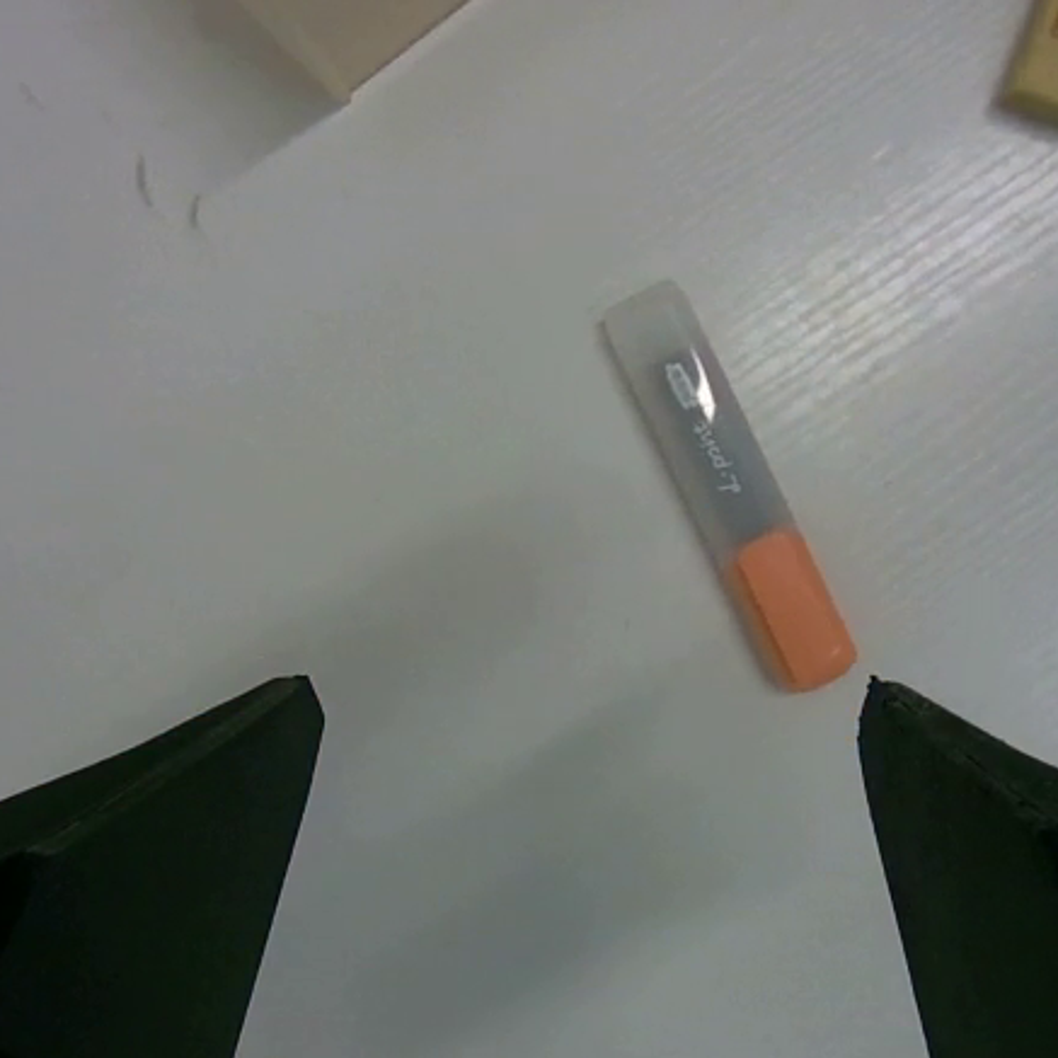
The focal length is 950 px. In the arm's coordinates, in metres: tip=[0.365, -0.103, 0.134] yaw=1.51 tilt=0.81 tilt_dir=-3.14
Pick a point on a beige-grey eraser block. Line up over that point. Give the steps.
Beige-grey eraser block: pixel (340, 42)
Going straight down, the gripper lands at: (626, 619)
Gap right in the picture ≈ -0.067 m
Gap up in the picture ≈ 0.147 m
Picture right, in the arm's axes = (cos(yaw), sin(yaw)) = (cos(1.51), sin(1.51)) = (0.061, 0.998)
Picture up, in the arm's axes = (-sin(yaw), cos(yaw)) = (-0.998, 0.061)
Move = gap right * picture right + gap up * picture up = -0.067 * (0.061, 0.998) + 0.147 * (-0.998, 0.061) = (-0.151, -0.058) m
Target = tip + move = (0.365, -0.103) + (-0.151, -0.058) = (0.214, -0.161) m
Distance to move = sqrt((-0.151)^2 + (-0.058)^2) = 0.162 m
Lined up before moving (within 0.02 m)? 0.162 >= 0.02, so no
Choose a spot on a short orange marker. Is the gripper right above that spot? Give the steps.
Short orange marker: pixel (679, 386)
Going straight down, the gripper lands at: (626, 619)
Gap right in the picture ≈ 0.016 m
Gap up in the picture ≈ 0.065 m
Picture right, in the arm's axes = (cos(yaw), sin(yaw)) = (cos(1.51), sin(1.51)) = (0.061, 0.998)
Picture up, in the arm's axes = (-sin(yaw), cos(yaw)) = (-0.998, 0.061)
Move = gap right * picture right + gap up * picture up = 0.016 * (0.061, 0.998) + 0.065 * (-0.998, 0.061) = (-0.064, 0.020) m
Target = tip + move = (0.365, -0.103) + (-0.064, 0.020) = (0.301, -0.083) m
Distance to move = sqrt((-0.064)^2 + 0.020^2) = 0.067 m
Lined up (within 0.02 m)? 0.067 >= 0.02, so no
